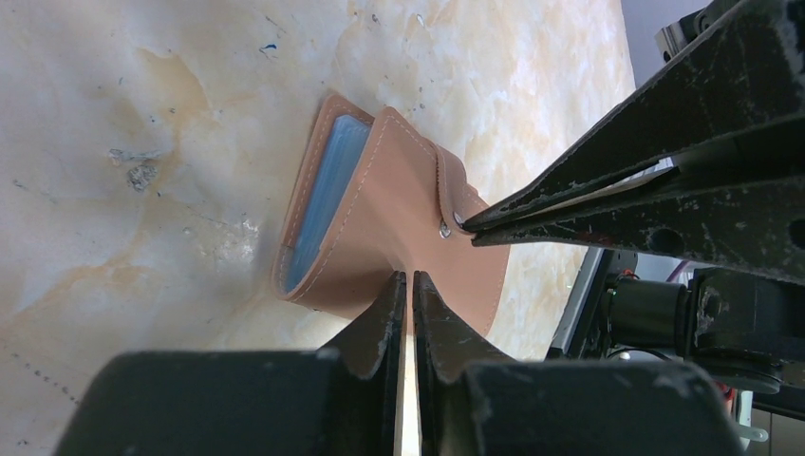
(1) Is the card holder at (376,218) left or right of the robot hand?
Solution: left
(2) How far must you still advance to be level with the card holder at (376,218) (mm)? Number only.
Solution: 12
